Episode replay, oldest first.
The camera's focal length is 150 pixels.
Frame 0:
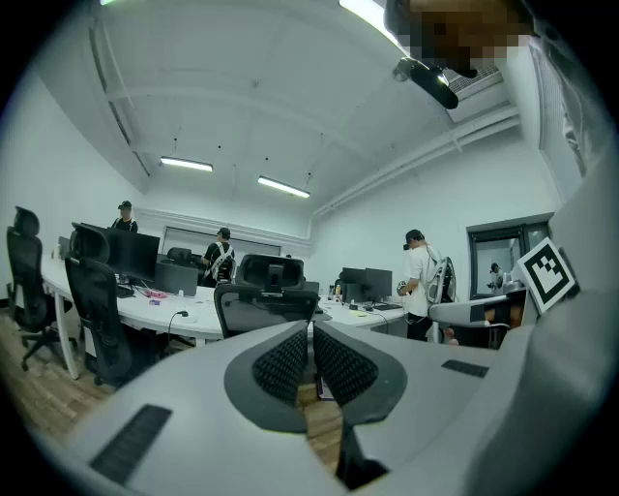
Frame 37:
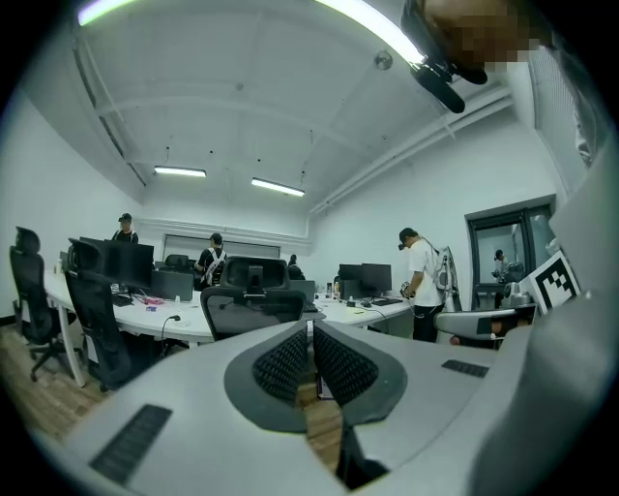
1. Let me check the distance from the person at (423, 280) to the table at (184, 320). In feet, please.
Approximately 6.6 ft
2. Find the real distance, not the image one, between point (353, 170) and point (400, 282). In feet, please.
Approximately 8.7 ft
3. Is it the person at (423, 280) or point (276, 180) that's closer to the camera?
The person at (423, 280)
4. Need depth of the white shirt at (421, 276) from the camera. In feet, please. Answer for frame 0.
Approximately 4.1 ft
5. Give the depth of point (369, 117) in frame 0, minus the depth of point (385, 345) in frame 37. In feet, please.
5.5 ft
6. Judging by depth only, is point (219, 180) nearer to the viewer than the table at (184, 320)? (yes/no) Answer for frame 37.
No
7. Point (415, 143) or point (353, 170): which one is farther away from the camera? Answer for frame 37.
Point (353, 170)
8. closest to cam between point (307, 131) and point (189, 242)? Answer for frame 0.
Point (307, 131)
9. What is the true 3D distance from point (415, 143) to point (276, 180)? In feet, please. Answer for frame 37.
Approximately 10.4 ft
